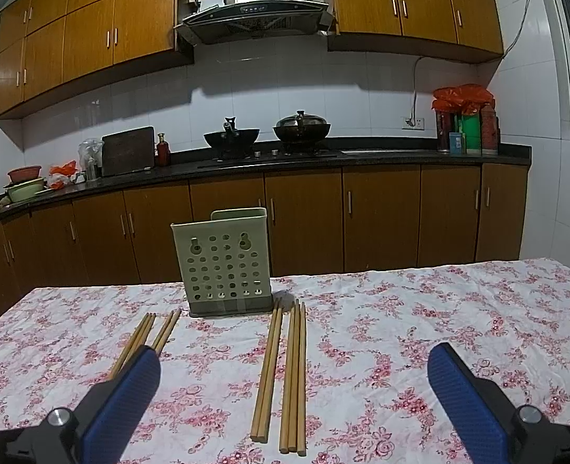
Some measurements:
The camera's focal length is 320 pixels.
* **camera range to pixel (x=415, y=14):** 149 centimetres
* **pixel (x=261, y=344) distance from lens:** 39 centimetres
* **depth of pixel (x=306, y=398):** 29 centimetres
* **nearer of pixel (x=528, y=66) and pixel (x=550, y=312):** Pixel (x=550, y=312)
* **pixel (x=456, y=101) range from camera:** 175 centimetres
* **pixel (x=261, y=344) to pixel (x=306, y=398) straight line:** 11 centimetres
